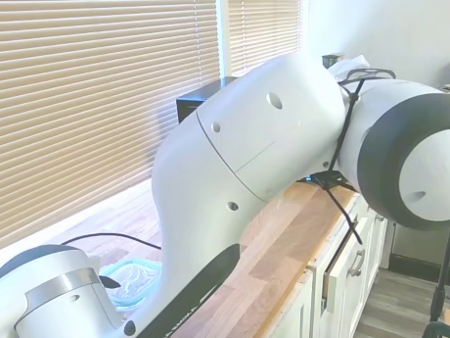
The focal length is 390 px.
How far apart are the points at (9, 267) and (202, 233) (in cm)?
23.9
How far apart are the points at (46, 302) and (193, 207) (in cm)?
19.8
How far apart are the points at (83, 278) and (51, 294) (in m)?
0.035
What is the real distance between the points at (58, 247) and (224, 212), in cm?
22.0
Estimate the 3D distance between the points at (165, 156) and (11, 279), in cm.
22.3
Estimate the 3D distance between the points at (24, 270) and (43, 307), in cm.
4.4
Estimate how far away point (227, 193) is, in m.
0.312
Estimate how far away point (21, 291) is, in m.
0.393
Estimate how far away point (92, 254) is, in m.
0.600
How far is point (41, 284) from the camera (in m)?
0.397
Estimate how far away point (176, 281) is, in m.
0.339
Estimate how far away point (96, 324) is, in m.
0.400
